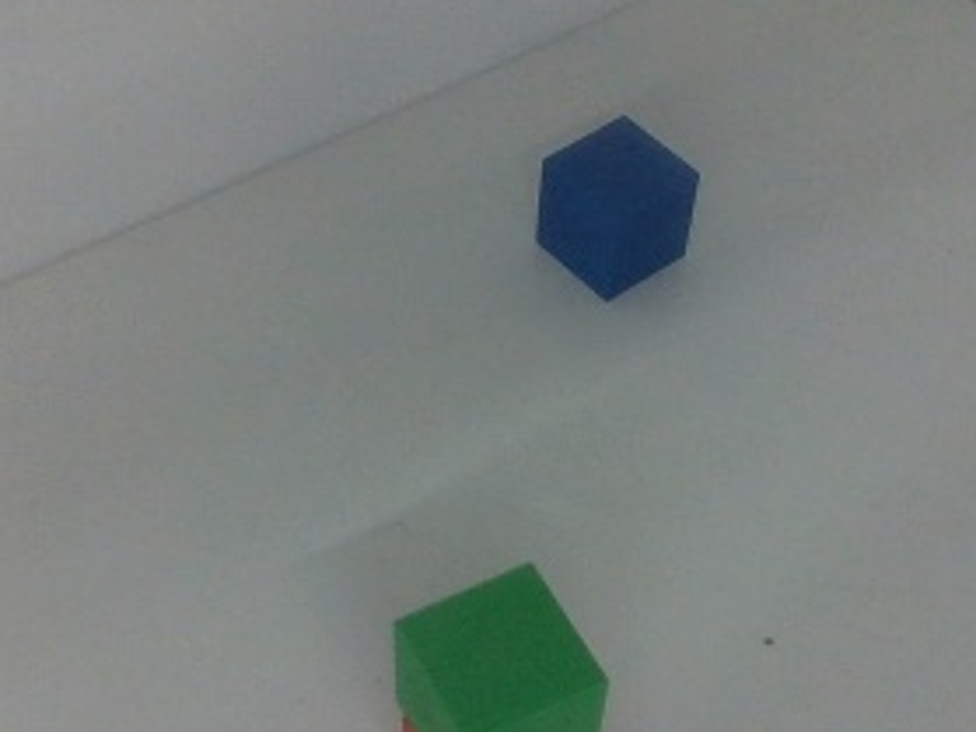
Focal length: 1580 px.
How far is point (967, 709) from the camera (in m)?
0.60
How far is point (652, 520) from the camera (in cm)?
65.7
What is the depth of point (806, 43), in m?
0.85
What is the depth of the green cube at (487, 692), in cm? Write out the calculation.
Actual size ≈ 5.9 cm
Edges: (419, 727), (581, 645)
Size in the image = sqrt((581 - 419)^2 + (727 - 645)^2) = 182 px
Distance from the camera = focal length * actual size / size in the image = 1580 * 5.9 / 182 = 51.2 cm
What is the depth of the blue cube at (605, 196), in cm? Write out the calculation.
Actual size ≈ 7.5 cm
Edges: (555, 154), (678, 258)
Size in the image = sqrt((678 - 555)^2 + (258 - 154)^2) = 161 px
Distance from the camera = focal length * actual size / size in the image = 1580 * 7.5 / 161 = 73.6 cm
